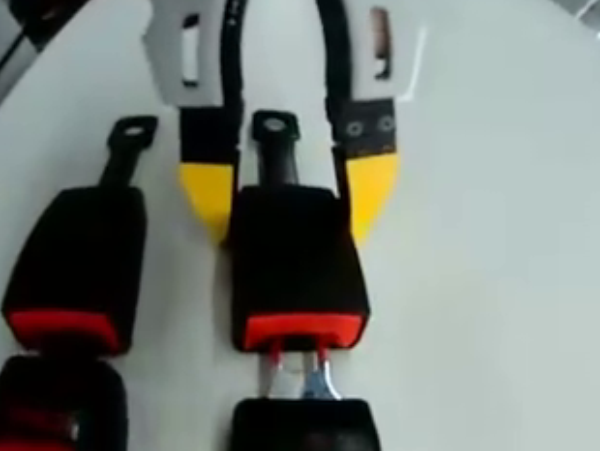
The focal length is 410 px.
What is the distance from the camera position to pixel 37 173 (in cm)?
20.4

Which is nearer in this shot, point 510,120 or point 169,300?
point 169,300

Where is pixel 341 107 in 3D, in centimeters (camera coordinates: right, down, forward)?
(1.5, -4.3, 14.5)

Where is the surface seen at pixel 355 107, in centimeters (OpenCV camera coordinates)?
(2.0, -4.3, 14.5)

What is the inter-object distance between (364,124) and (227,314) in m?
0.09

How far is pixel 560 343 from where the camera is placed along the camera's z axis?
179 millimetres

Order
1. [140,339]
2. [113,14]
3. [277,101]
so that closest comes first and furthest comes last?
[140,339], [277,101], [113,14]

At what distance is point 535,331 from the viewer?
18.2 cm

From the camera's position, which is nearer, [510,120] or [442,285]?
[442,285]

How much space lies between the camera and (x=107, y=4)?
387mm

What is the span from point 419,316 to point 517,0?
0.96 metres

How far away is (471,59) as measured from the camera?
0.40 metres

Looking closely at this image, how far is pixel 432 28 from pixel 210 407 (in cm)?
47.6

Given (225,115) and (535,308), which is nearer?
(225,115)

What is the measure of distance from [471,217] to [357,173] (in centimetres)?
10.5

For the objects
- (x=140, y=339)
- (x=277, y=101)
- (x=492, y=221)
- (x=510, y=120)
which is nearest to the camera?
(x=140, y=339)

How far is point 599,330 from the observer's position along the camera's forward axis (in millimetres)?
189

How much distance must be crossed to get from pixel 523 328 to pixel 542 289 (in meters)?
0.04

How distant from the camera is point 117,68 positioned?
28.5 cm

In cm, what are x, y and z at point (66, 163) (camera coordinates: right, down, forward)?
(-13.5, -4.1, 21.1)

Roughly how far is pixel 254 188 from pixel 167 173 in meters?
0.06

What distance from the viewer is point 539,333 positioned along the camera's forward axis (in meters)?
0.18

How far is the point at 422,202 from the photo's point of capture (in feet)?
0.74
